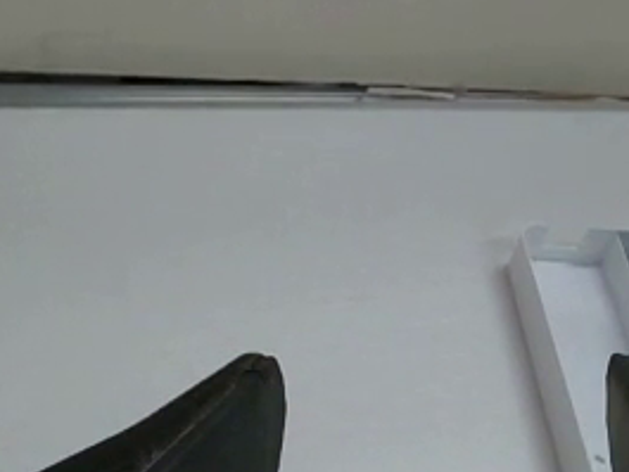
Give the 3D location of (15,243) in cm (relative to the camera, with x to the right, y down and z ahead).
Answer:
(-18.1, 0.5, 61.4)

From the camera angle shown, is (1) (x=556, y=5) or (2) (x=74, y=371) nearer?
(2) (x=74, y=371)

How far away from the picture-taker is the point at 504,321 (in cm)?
63.0

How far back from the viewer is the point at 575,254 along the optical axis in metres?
0.673

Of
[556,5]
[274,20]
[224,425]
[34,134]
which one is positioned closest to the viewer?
[224,425]

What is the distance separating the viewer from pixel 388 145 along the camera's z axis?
745 mm

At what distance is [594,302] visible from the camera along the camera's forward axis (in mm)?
653

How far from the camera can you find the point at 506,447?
0.556 metres

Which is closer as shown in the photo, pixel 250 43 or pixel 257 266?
pixel 257 266

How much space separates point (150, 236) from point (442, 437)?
0.233 meters

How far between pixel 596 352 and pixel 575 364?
0.076 feet

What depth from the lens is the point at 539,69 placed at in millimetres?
840

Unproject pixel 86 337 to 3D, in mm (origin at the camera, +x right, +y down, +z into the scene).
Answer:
(-130, 60, 570)

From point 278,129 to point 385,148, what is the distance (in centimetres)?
8.4

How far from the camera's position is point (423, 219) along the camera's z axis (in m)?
0.692

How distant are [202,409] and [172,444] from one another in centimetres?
1.3

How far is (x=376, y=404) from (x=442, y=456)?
0.170 ft

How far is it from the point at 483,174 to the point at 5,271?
0.357 metres

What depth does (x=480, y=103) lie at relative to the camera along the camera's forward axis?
81.9 cm

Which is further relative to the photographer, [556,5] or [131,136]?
[556,5]

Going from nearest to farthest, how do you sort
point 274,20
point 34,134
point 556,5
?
point 34,134 < point 274,20 < point 556,5

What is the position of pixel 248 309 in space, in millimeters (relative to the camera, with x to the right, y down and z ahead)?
(-40, 47, 603)

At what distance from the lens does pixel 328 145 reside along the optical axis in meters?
0.732
